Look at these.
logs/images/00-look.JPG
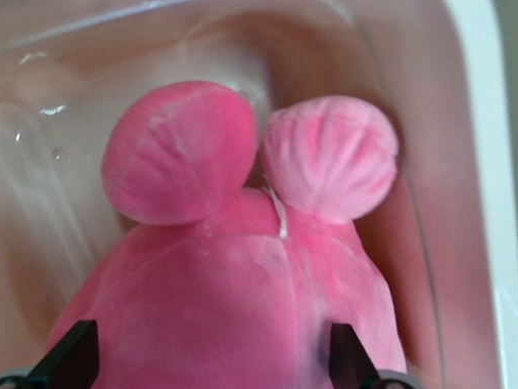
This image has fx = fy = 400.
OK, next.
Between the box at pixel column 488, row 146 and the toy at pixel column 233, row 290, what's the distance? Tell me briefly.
Close to 99 millimetres.
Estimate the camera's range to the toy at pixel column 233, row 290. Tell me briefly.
About 151 millimetres.
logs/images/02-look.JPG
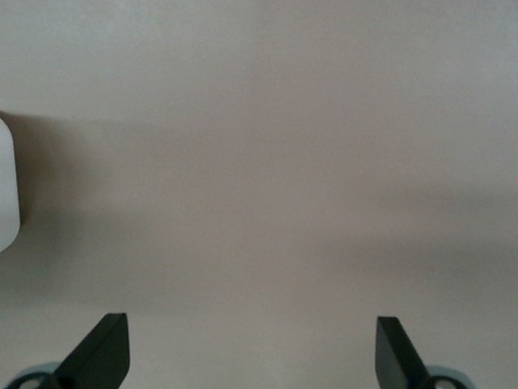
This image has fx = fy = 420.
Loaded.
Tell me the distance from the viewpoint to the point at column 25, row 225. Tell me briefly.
Depth: 603 millimetres.
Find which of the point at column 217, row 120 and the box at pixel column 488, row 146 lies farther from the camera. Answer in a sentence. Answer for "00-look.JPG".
It would be the point at column 217, row 120.
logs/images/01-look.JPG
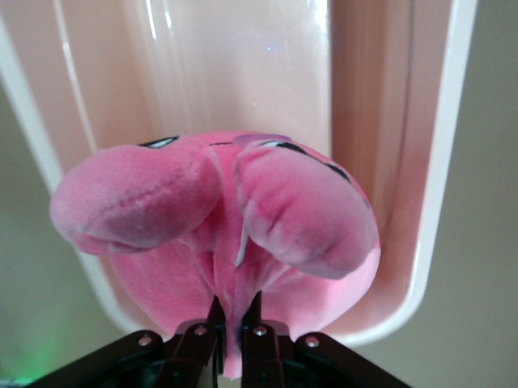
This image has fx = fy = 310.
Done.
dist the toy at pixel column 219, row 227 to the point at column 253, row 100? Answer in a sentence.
The distance is about 194 millimetres.
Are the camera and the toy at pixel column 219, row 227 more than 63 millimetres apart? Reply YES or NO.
YES
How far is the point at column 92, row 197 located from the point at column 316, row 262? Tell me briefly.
About 75 millimetres apart.
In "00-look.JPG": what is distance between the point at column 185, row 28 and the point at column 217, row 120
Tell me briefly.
82 millimetres
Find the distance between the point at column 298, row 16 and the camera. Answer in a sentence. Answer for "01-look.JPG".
I'd estimate 266 millimetres.
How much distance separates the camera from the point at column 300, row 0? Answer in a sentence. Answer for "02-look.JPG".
Its depth is about 500 millimetres.
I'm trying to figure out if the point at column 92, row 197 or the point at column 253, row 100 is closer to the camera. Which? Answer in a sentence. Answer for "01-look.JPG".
The point at column 92, row 197 is closer to the camera.
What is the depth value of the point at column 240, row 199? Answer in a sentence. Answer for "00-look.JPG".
The depth is 172 millimetres.
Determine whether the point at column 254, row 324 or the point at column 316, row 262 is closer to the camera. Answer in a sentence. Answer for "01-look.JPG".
The nearer one is the point at column 316, row 262.
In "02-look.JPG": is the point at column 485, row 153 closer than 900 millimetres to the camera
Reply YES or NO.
YES
